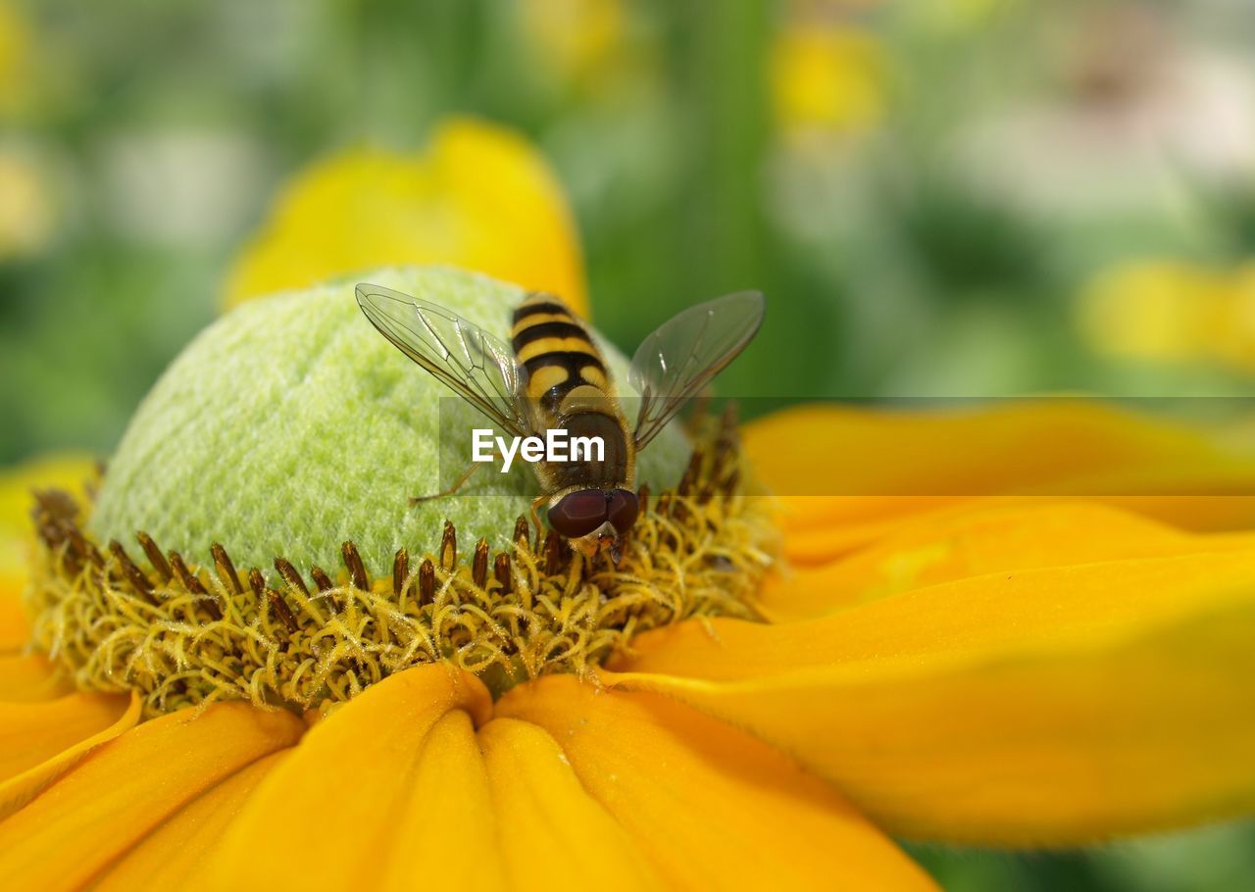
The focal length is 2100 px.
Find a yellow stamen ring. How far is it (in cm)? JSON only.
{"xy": [390, 613], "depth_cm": 8.0}
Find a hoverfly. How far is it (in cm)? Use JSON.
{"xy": [572, 389], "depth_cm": 8.6}
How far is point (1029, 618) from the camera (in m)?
0.076
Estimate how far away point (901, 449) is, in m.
0.105
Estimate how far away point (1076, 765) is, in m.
0.069
